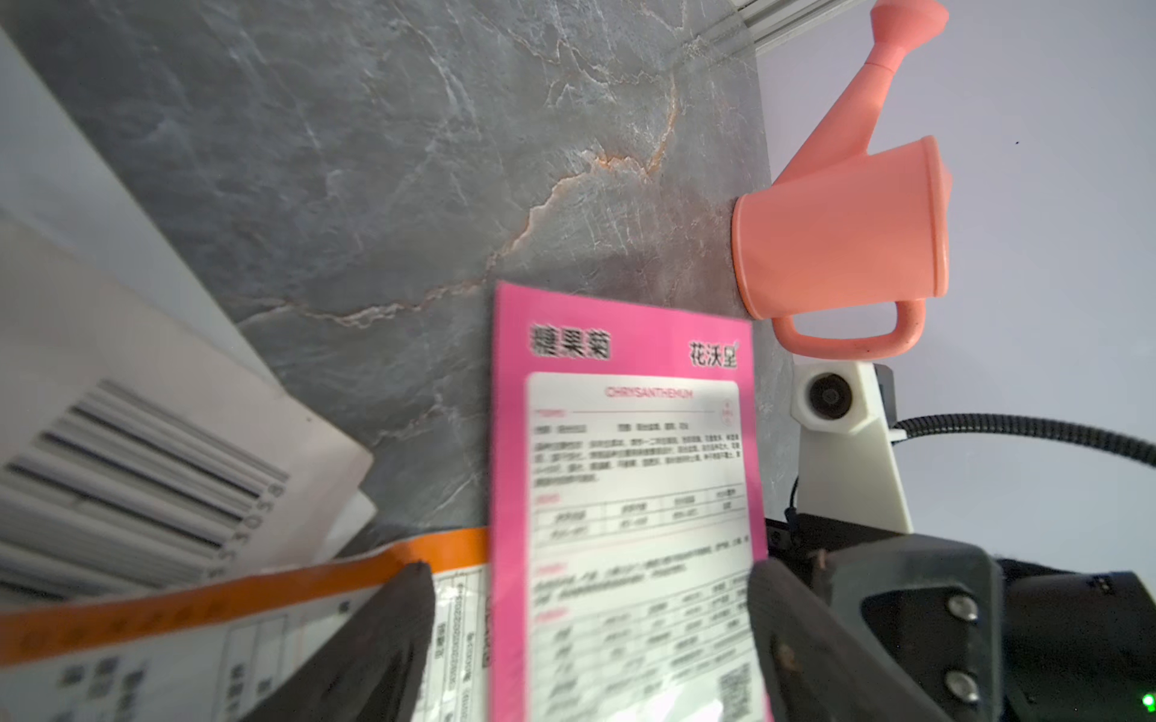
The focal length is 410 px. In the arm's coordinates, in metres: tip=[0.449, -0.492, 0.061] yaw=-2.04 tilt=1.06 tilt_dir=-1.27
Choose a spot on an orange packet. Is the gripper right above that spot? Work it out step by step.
Orange packet: at (250, 595)
Going straight down, the gripper lands at: (506, 564)
Error right in the image ≈ -0.055 m
Error up in the image ≈ 0.006 m (measured in the arm's xy plane; from this camera angle, the point appears below the landing spot)
Image right, in the arm's axes = (cos(yaw), sin(yaw)) = (cos(-2.04), sin(-2.04)) = (-0.452, -0.892)
Image up, in the arm's axes = (-sin(yaw), cos(yaw)) = (0.892, -0.452)
Move = error right × image right + error up × image up = -0.055 × (-0.452, -0.892) + 0.006 × (0.892, -0.452) = (0.030, 0.046) m
Goal = tip + move = (0.449, -0.492) + (0.030, 0.046) = (0.479, -0.446) m
Distance to move = √(0.030² + 0.046²) = 0.055 m
Lined up (within 0.02 m)? 0.055 ≥ 0.02, so no
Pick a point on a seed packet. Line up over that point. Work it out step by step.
Seed packet: at (632, 449)
Going straight down, the gripper lands at: (506, 564)
Error right in the image ≈ 0.032 m
Error up in the image ≈ 0.028 m
Image right, in the arm's axes = (cos(yaw), sin(yaw)) = (cos(-2.04), sin(-2.04)) = (-0.452, -0.892)
Image up, in the arm's axes = (-sin(yaw), cos(yaw)) = (0.892, -0.452)
Move = error right × image right + error up × image up = 0.032 × (-0.452, -0.892) + 0.028 × (0.892, -0.452) = (0.011, -0.041) m
Goal = tip + move = (0.449, -0.492) + (0.011, -0.041) = (0.460, -0.533) m
Distance to move = √(0.011² + (-0.041)²) = 0.042 m
Already lined up (within 0.02 m)? 0.042 ≥ 0.02, so no
